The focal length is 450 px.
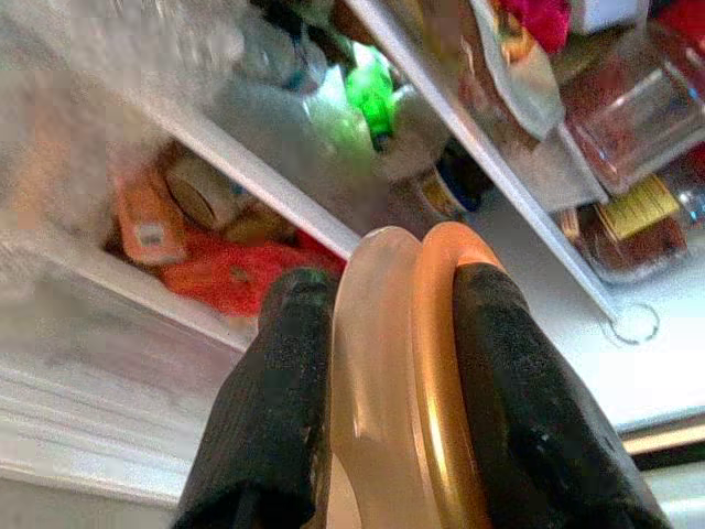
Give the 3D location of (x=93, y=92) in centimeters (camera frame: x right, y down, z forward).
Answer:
(-12.7, -8.3, 21.5)

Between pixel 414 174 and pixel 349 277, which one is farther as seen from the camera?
pixel 414 174

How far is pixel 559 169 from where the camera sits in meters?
0.345

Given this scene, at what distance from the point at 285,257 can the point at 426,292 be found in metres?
0.431

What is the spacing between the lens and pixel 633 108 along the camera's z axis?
32.1 centimetres

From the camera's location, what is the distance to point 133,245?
0.442m

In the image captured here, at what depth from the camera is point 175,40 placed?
215 millimetres

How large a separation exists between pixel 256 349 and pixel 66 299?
19.73 inches

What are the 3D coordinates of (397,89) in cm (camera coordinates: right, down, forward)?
(5.3, -23.3, 60.3)

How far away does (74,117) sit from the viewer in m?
0.224

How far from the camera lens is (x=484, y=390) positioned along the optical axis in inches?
2.53

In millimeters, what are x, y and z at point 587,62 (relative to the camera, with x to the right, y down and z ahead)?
(176, -154, 344)

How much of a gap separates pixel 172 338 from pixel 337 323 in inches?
19.82

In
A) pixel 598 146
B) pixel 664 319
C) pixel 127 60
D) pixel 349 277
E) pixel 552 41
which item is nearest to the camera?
pixel 349 277

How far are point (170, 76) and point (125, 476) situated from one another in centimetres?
57.6

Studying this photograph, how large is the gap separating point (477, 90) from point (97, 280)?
1.284 ft

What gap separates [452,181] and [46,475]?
64.2 centimetres

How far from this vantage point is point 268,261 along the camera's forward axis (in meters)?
0.497

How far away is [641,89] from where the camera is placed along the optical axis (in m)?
0.317

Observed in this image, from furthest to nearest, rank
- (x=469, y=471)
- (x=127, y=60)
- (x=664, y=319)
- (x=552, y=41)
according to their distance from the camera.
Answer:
(x=664, y=319) > (x=552, y=41) > (x=127, y=60) > (x=469, y=471)

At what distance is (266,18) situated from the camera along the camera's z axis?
41.0 centimetres

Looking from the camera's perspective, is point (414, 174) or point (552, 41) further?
point (414, 174)

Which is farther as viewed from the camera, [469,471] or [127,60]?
[127,60]
